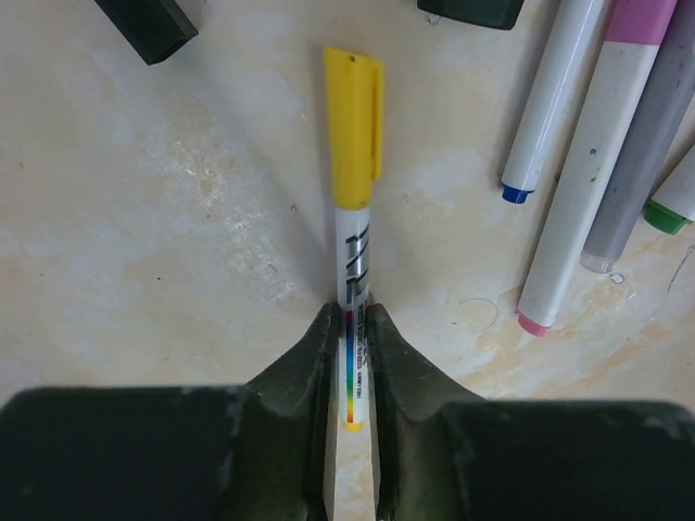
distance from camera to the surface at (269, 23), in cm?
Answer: 10.4
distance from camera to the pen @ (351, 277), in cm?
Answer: 13.5
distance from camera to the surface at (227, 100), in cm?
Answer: 11.3
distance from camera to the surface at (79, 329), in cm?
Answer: 15.2
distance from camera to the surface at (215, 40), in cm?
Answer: 10.5
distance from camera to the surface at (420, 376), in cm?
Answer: 8.5
